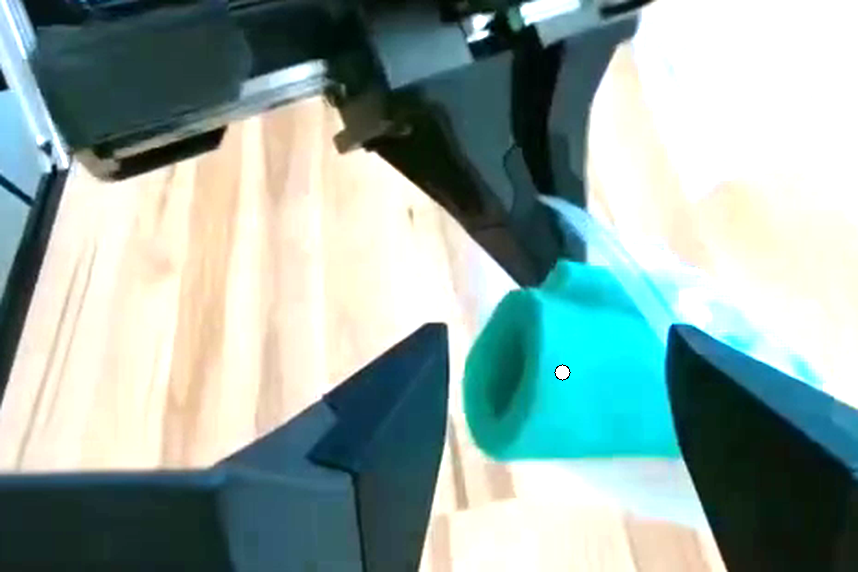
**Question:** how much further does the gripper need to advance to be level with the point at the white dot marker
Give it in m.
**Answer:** About 0.022 meters, forward only.

